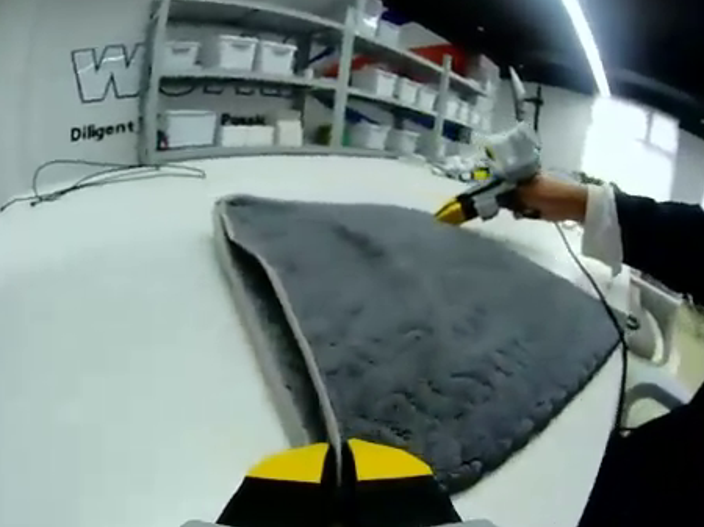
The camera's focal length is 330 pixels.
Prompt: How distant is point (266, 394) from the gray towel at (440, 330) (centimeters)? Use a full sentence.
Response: The estimated distance from point (266, 394) to the gray towel at (440, 330) is 10.2 cm.

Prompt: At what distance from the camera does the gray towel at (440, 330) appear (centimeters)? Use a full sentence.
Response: The gray towel at (440, 330) appears at a camera distance of 18.4 cm.

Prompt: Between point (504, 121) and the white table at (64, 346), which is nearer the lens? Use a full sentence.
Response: The white table at (64, 346) and point (504, 121) differ in depth, and the closer of them is the white table at (64, 346).

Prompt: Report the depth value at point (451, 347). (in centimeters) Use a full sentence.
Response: Point (451, 347) is at a depth of 17.0 cm.

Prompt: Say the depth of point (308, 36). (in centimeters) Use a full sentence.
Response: From the viewpoint of this photo, point (308, 36) is 276.8 cm away.

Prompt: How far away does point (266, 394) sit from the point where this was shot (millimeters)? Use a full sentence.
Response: The estimated depth of point (266, 394) from the camera is 146 mm.

